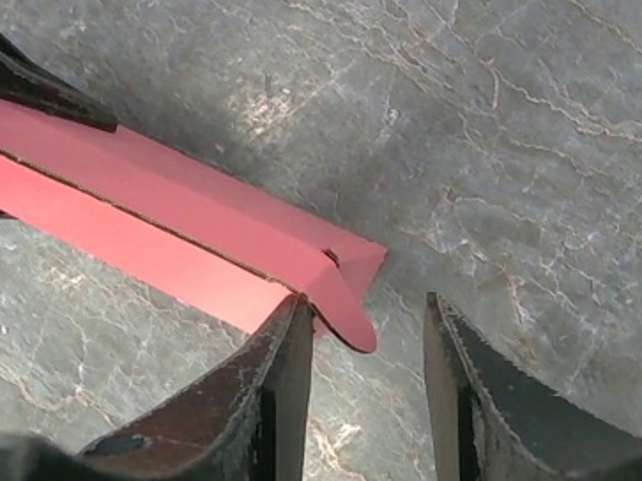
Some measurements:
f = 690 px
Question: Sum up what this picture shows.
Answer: Dark gripper jaws are positioned near the flapped end of a pinkish-red folded card item over a grey, marble-like surface.

Question: I want to know how far the paper box at pixel <149, 216> is from the camera. Answer in a sentence.
Answer: Looking through the camera, the paper box at pixel <149, 216> is about 6.6 inches away.

Question: Can you tell me which is farther away, the spot at <289, 133> or the spot at <285, 259>? Answer in a sentence.
Answer: When the spot at <289, 133> and the spot at <285, 259> are compared by camera distance, the farther is the spot at <289, 133>.

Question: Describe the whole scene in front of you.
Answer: A long pinkish-red folded item, apparently made of card, extends in from the left over a grey, veined surface, with a rounded flap sticking out at its end. The dark jaws of my gripper reach up from the bottom of the view, with one close to the flap. Another dark, pointed object touches the red item at the left edge.

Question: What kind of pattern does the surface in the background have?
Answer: It is mottled grey with thin, pale, vein-like lines, rather like marble or stone.

Question: From the camera's point of view, which is nearer: the spot at <428, 181> or the spot at <78, 112>? Answer in a sentence.
Answer: Checking the spot at <428, 181> against the spot at <78, 112>, the one with less depth is the spot at <78, 112>.

Question: Which one is more distant from the lens: the spot at <167, 320> or the spot at <190, 236>? Answer in a sentence.
Answer: As for the spot at <167, 320> and the spot at <190, 236>, the farther away is the spot at <167, 320>.

